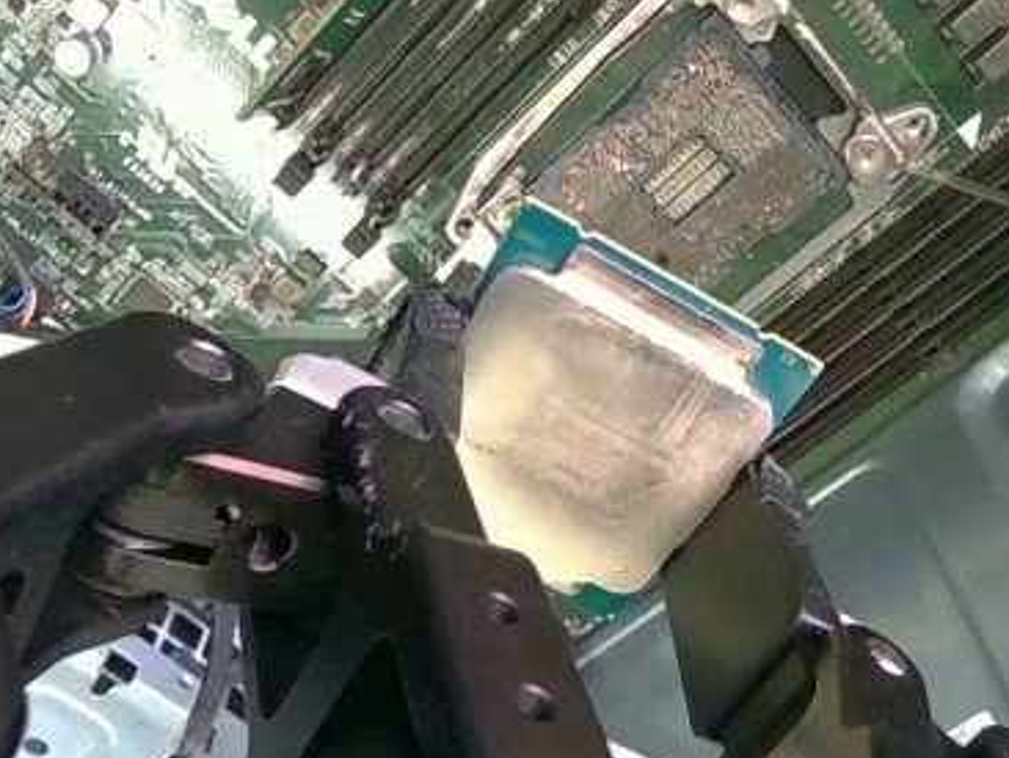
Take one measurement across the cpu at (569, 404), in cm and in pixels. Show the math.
Actual size ≈ 4.1 cm
Edge pixels: (461, 340), (722, 495)
Apparent size = √((722 − 461)² + (495 − 340)²) = 304 px
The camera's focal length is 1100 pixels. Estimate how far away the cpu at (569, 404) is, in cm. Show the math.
Depth = focal length × actual size / apparent size = 1100 × 4.1 / 304 = 14.8 cm
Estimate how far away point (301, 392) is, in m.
0.12
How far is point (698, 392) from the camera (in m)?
0.14
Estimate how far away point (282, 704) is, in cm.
10.3
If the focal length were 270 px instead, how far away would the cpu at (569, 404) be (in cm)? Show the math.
Depth = focal length × actual size / apparent size = 270 × 4.1 / 304 = 3.6 cm
